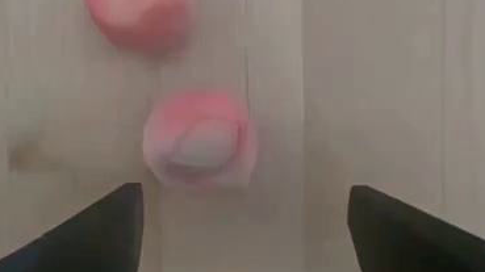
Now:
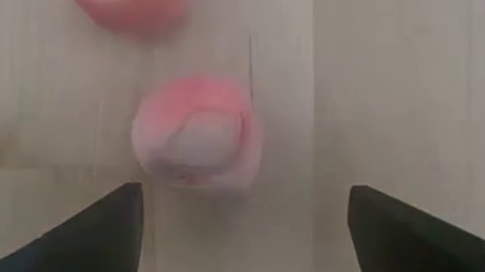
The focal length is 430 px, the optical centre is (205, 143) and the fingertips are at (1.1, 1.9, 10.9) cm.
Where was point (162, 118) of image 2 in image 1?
[169, 126]
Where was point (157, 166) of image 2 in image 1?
[164, 168]
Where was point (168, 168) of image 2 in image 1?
[174, 170]
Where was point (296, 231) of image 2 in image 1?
[290, 229]
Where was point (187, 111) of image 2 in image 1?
[191, 119]
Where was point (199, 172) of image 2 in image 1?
[201, 174]
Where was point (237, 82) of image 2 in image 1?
[235, 93]
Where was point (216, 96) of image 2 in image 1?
[216, 106]
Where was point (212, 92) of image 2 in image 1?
[213, 103]
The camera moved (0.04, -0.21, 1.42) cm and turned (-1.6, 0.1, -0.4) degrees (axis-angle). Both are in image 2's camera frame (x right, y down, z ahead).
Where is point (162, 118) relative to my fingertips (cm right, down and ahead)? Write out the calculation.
Match in image 1: (169, 126)
Lens distortion: small
Corrected for the turn = (169, 126) rotated by (1.6, -0.1, 0.4) degrees = (168, 114)
Disparity in x = 168 - 162 = 6 px, too small to triangulate
Depth ~ 9.6 cm
Right of the camera = (x - centre x) * depth / focal length = (162 - 205) * 9.6 / 430 = -1.0 cm
Down from the camera = (y - centre y) * depth / focal length = (118 - 143) * 9.6 / 430 = -0.6 cm
From the fingertips = (right, down, depth) - fingertips = (-1.0, -0.6, 9.6) - (1.1, 1.9, 10.9) = (-2.1, -2.5, -1.3) cm
Between the fingers? no
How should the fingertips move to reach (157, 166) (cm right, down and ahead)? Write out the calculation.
Match in image 1: (164, 168)
Lens distortion: small, but the point shifts too little to triangulate reliably
Depth ~ 9.9 cm
Right of the camera = (x - centre x) * depth / focal length = (157 - 205) * 9.9 / 430 = -1.1 cm
Down from the camera = (y - centre y) * depth / focal length = (166 - 143) * 9.9 / 430 = 0.5 cm
From the fingertips = (right, down, depth) - fingertips = (-1.1, 0.5, 9.9) - (1.1, 1.9, 10.9) = (-2.2, -1.4, -1.0) cm
Between the fingers? maybe
